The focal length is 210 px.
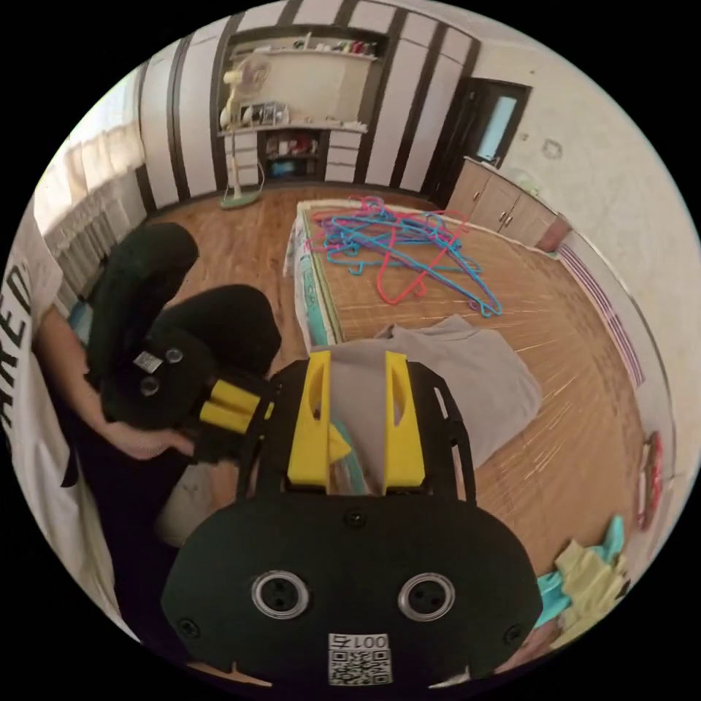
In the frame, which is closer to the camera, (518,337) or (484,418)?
(484,418)

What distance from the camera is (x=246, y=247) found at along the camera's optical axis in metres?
1.34

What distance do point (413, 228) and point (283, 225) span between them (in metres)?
1.53

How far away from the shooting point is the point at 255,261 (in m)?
1.26

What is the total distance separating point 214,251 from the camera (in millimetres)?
1280

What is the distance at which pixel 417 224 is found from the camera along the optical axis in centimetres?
53.7

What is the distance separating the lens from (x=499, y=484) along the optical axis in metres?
0.24

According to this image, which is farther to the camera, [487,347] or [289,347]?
[289,347]

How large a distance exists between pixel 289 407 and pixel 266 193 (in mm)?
2874

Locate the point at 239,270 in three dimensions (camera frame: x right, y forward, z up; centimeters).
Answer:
(-77.2, 120.1, 58.6)

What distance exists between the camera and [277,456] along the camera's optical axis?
0.06 m

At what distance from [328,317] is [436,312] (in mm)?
222

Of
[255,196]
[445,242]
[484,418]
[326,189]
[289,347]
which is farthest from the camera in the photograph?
[326,189]

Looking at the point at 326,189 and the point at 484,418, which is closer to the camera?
the point at 484,418

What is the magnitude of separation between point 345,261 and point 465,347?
30.6 cm

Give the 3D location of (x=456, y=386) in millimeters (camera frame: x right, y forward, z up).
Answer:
(163, 299, -46)

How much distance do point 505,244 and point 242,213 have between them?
2250 millimetres

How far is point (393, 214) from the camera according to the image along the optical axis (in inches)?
19.54

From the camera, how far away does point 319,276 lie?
40.5cm

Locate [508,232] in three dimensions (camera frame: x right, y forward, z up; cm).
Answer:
(128.1, 121.6, 102.5)

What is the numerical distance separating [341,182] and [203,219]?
5.672ft

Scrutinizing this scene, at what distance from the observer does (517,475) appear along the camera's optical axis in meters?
0.25

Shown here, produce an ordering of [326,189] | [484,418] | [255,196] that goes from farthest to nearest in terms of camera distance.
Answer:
1. [326,189]
2. [255,196]
3. [484,418]
